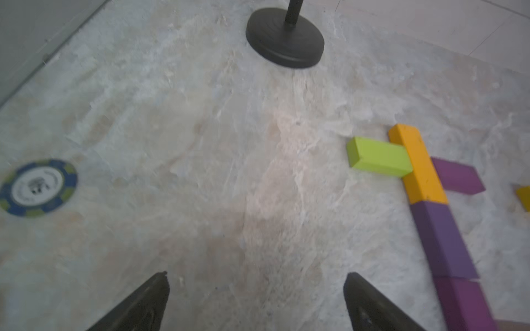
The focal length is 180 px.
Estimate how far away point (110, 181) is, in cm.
14.1
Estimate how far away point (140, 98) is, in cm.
18.2
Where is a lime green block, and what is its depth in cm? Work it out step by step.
Location: (372, 155)
Opposite edges: (346, 150), (411, 163)
Size in the image = √((411 − 346)² + (163 − 150)²) = 66 px
Actual size ≈ 6.7 cm
Distance from the camera = focal length × actual size / size in the image = 180 × 6.7 / 66 = 18.3 cm
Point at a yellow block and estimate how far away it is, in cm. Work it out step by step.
Location: (422, 183)
Opposite edges: (402, 124), (428, 200)
Size in the image = √((428 − 402)² + (200 − 124)²) = 80 px
Actual size ≈ 8.7 cm
Distance from the camera = focal length × actual size / size in the image = 180 × 8.7 / 80 = 19.6 cm
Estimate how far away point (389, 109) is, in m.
0.254
